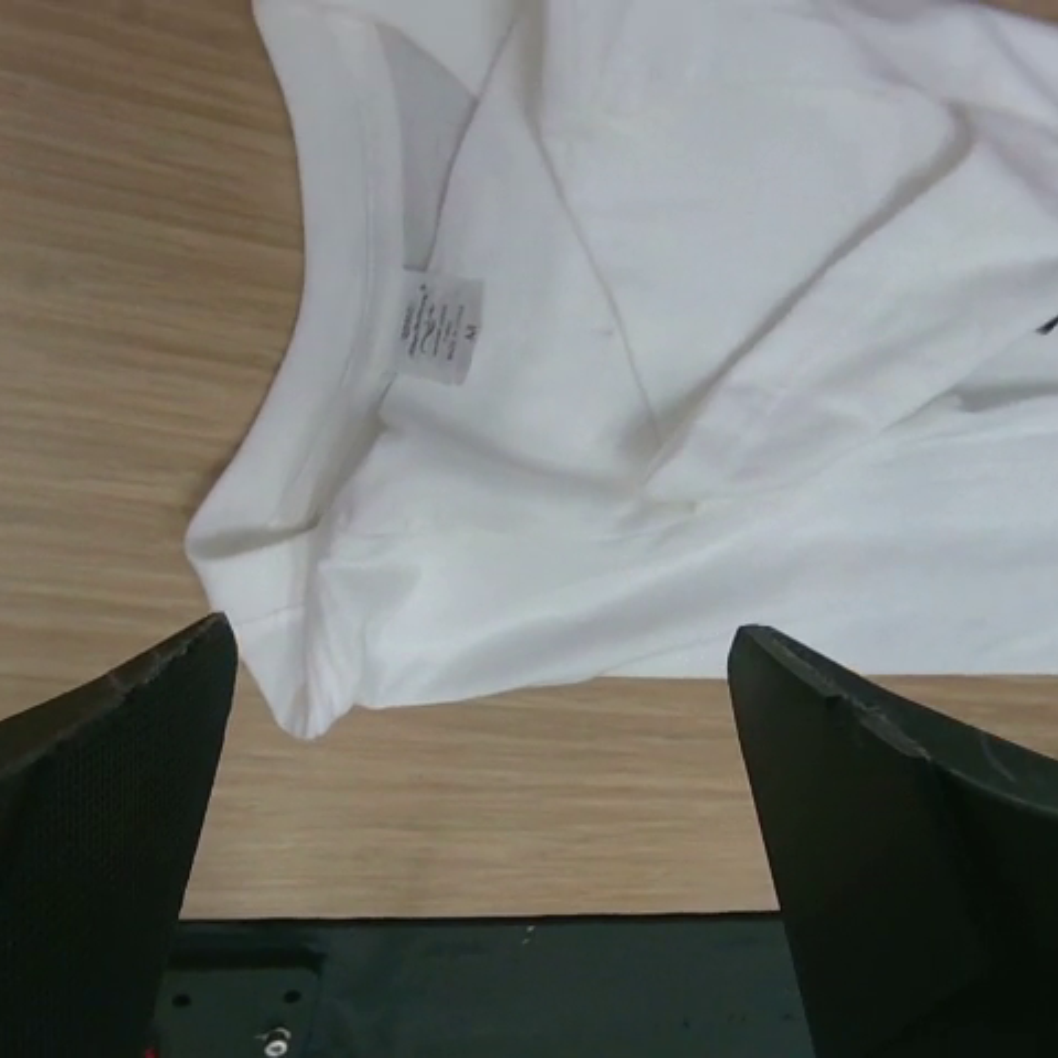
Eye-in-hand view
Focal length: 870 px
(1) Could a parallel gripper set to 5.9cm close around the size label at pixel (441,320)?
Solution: Yes.
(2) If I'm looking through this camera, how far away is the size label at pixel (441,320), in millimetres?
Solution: 258
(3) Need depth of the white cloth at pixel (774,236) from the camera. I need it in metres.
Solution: 0.273
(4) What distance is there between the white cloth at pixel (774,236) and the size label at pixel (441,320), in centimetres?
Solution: 11.0
